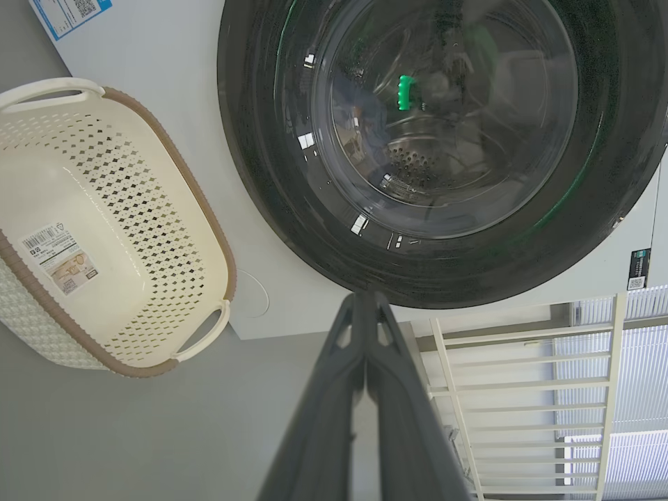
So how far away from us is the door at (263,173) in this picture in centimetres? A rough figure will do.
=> 41 cm
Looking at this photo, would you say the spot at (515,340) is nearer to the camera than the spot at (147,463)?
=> No
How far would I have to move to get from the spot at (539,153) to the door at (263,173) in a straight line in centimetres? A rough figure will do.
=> 31 cm
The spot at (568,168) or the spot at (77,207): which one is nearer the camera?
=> The spot at (568,168)
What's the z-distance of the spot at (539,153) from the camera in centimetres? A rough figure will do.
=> 35 cm
